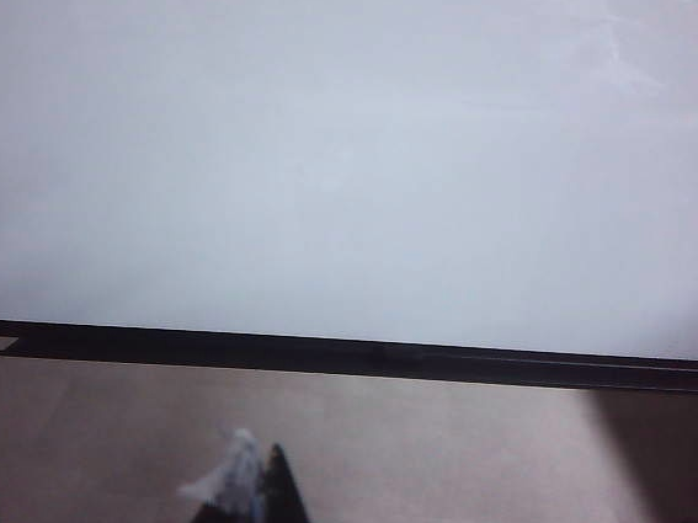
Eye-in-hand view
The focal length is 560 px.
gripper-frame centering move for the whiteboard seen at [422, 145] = right 79 mm, down 46 mm
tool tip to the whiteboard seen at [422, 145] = 310 mm
